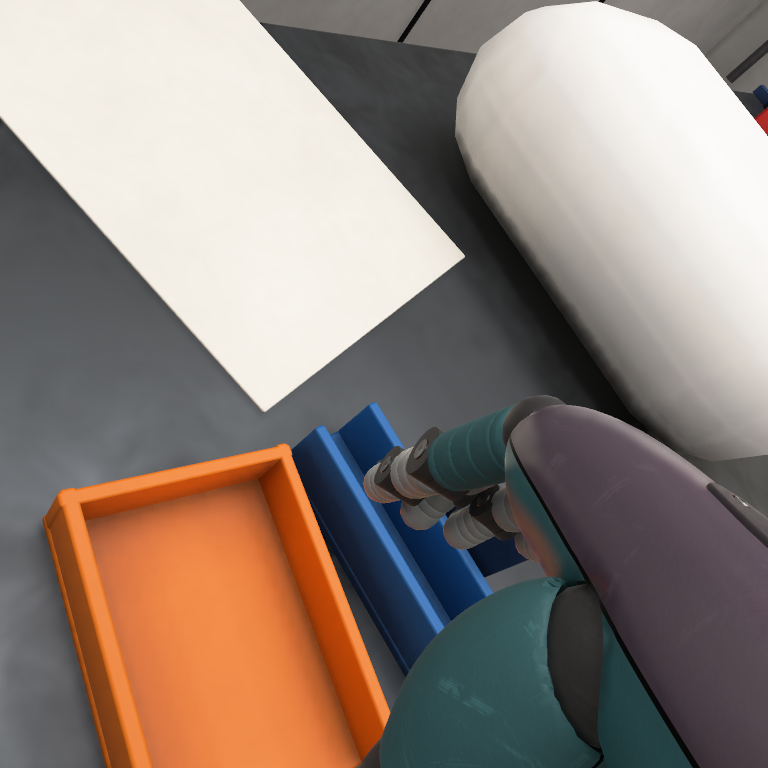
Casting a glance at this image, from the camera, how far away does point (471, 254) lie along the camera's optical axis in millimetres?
679

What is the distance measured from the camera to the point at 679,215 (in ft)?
1.844

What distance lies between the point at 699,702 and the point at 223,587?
326 millimetres

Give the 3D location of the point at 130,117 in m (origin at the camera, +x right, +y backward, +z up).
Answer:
(-0.195, -0.498, 0.205)

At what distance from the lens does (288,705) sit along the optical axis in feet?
1.150

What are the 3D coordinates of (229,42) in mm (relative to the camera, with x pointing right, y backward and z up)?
(-147, -616, 324)

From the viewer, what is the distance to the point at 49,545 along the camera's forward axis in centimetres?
32.6

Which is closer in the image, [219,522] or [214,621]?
[214,621]

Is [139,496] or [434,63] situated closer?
[139,496]

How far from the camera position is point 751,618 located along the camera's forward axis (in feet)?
0.248

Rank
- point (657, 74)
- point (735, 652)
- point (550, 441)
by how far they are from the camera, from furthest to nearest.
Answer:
point (657, 74) → point (550, 441) → point (735, 652)

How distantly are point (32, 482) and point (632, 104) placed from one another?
22.01 inches

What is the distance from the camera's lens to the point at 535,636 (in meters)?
0.091

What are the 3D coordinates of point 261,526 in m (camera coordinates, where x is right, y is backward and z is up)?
(-0.074, -0.392, -0.086)

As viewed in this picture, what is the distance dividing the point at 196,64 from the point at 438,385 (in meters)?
0.355

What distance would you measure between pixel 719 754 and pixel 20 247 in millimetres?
438

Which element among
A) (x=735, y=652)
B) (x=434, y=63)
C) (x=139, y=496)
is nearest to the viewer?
(x=735, y=652)

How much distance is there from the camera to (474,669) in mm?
95

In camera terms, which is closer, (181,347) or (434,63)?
(181,347)

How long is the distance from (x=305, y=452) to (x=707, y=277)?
0.380 meters

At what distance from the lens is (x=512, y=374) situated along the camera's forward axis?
0.618 metres

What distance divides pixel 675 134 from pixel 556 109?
0.348ft

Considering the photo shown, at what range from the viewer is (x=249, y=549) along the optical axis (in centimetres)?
38.1
